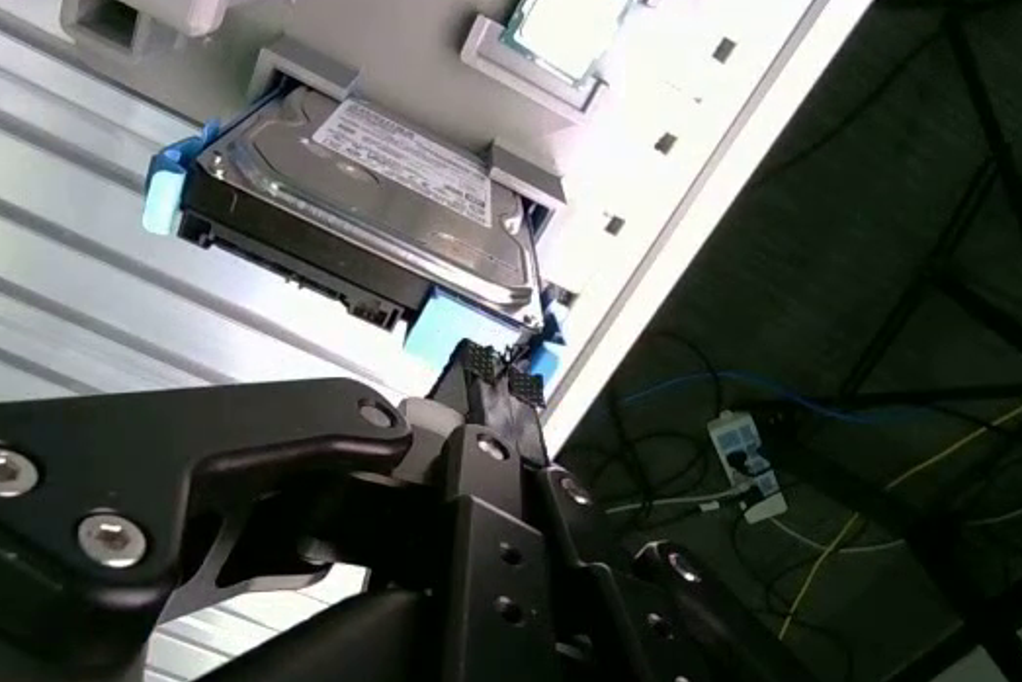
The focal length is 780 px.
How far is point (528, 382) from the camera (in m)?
0.17
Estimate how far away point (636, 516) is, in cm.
146.1
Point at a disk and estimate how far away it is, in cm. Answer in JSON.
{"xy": [382, 172], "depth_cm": 23.9}
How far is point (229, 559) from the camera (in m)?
0.10
